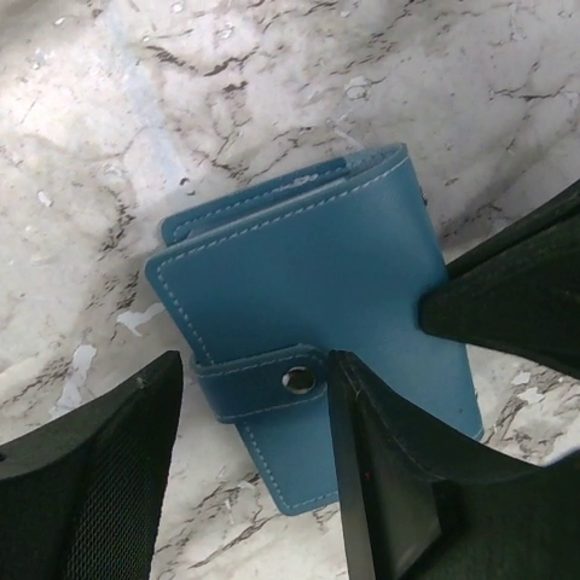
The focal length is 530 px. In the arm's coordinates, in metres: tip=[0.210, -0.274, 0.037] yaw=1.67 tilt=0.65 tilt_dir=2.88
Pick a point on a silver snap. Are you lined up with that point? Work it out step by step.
Silver snap: at (299, 380)
Spot straight below the gripper: (253, 359)
Error right in the image ≈ 0.013 m
Error up in the image ≈ -0.007 m
Image right, in the arm's axes = (cos(yaw), sin(yaw)) = (cos(1.67), sin(1.67)) = (-0.099, 0.995)
Image up, in the arm's axes = (-sin(yaw), cos(yaw)) = (-0.995, -0.099)
Move = error right × image right + error up × image up = 0.013 × (-0.099, 0.995) + (-0.007) × (-0.995, -0.099) = (0.006, 0.014) m
Target = tip + move = (0.210, -0.274) + (0.006, 0.014) = (0.216, -0.260) m
Distance to move = √(0.006² + 0.014²) = 0.015 m
Lined up (within 0.02 m)? 0.015 < 0.02, so yes
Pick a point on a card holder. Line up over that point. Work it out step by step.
Card holder: at (291, 274)
Spot straight below the gripper: (253, 359)
Error right in the image ≈ 0.011 m
Error up in the image ≈ 0.025 m
Image right, in the arm's axes = (cos(yaw), sin(yaw)) = (cos(1.67), sin(1.67)) = (-0.099, 0.995)
Image up, in the arm's axes = (-sin(yaw), cos(yaw)) = (-0.995, -0.099)
Move = error right × image right + error up × image up = 0.011 × (-0.099, 0.995) + 0.025 × (-0.995, -0.099) = (-0.026, 0.008) m
Target = tip + move = (0.210, -0.274) + (-0.026, 0.008) = (0.184, -0.266) m
Distance to move = √((-0.026)² + 0.008²) = 0.027 m
Already lined up (within 0.02 m)? 0.027 ≥ 0.02, so no
